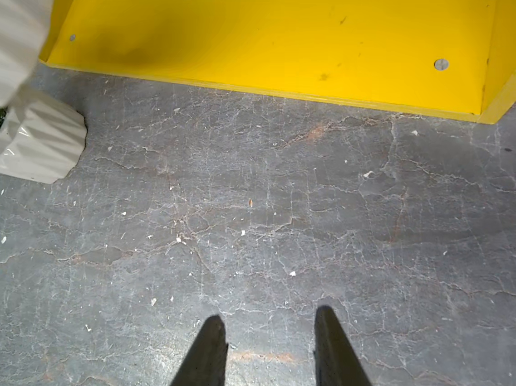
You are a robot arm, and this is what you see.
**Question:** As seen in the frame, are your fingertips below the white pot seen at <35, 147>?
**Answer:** Yes.

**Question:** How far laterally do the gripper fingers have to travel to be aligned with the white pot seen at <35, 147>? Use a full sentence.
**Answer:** For the fingers to line up with the white pot seen at <35, 147>, the hand should shift 23.1 cm to the left.

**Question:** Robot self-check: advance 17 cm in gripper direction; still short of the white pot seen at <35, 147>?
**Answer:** yes

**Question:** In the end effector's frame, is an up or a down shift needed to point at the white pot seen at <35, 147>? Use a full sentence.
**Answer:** In the tool frame, the vertical direction toward the white pot seen at <35, 147> is down.

